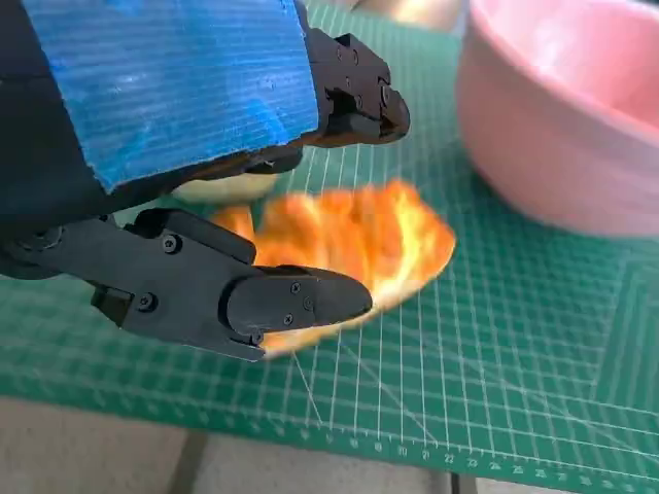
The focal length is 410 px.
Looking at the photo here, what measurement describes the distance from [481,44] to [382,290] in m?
0.144

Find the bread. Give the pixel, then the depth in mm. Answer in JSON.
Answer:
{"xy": [360, 242], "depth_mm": 162}

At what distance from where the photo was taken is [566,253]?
25.6 centimetres

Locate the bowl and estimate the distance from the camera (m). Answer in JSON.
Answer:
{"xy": [577, 124], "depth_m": 0.178}

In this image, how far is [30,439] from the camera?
13.6 cm

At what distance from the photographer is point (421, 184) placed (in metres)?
0.267

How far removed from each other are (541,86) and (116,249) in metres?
0.189

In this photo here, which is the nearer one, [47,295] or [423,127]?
[47,295]

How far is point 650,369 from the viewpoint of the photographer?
21.1cm

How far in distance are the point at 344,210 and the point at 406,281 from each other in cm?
3.9

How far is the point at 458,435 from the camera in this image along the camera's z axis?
0.545ft

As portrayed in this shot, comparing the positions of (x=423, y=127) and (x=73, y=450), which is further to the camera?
(x=423, y=127)

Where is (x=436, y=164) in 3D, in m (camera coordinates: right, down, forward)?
(0.076, -0.061, 0.286)

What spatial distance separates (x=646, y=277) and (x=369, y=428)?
22.0 centimetres

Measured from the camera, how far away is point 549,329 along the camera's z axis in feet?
0.699

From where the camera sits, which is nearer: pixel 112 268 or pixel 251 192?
pixel 112 268

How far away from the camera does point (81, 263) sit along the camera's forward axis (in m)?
0.067

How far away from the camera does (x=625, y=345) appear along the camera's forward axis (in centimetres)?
21.8

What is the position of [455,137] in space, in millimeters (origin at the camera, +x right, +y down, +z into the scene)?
(100, -88, 315)
